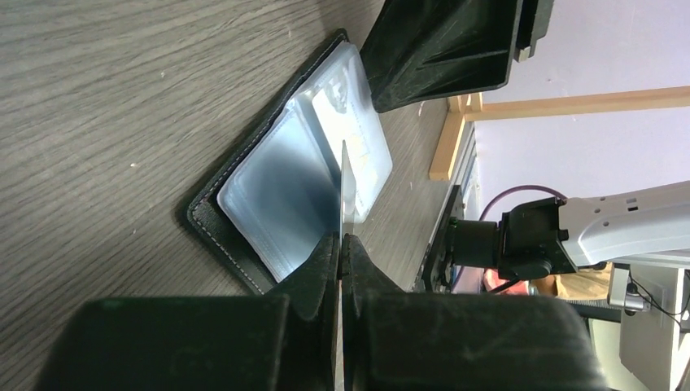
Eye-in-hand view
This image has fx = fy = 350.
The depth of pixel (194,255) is 131 millimeters.
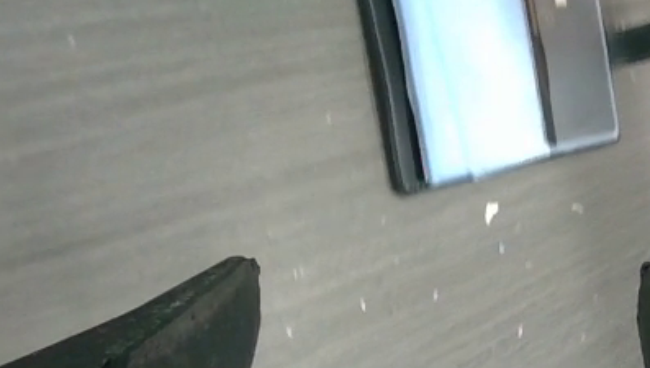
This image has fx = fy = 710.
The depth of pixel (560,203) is 354 millimeters.
